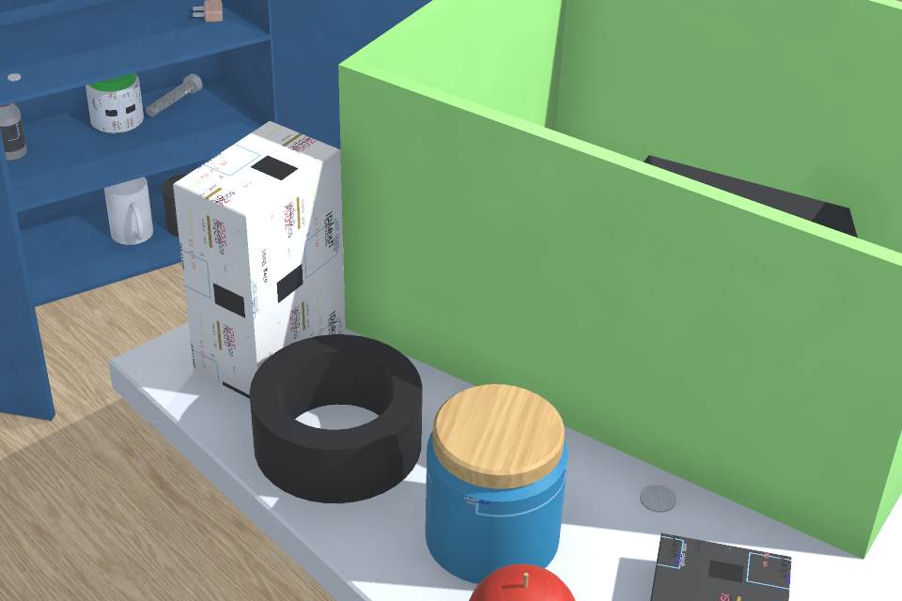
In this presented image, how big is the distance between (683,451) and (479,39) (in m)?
0.339

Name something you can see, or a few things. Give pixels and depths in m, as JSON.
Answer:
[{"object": "jar", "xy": [494, 481], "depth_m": 0.845}, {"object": "coin", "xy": [658, 498], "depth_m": 0.962}]

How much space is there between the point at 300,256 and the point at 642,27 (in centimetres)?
35.2

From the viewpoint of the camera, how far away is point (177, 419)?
3.321 feet

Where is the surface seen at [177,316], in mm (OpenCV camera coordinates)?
(-448, 27, 2428)

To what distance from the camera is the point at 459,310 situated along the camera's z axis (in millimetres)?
1014

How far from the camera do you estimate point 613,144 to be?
123.7 centimetres

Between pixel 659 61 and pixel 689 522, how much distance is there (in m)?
0.397

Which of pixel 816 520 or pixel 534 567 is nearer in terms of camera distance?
pixel 534 567

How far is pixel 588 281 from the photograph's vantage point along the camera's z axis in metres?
0.933

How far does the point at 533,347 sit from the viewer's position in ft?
3.258

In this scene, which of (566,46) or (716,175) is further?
(566,46)

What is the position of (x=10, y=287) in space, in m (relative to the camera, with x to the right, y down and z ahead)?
(-0.615, -0.018, 2.073)

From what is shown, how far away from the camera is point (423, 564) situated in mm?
915

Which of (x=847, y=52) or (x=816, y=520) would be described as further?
(x=847, y=52)

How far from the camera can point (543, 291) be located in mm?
960

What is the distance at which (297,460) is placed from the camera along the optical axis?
93.6 centimetres

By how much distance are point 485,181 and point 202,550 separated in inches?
48.35
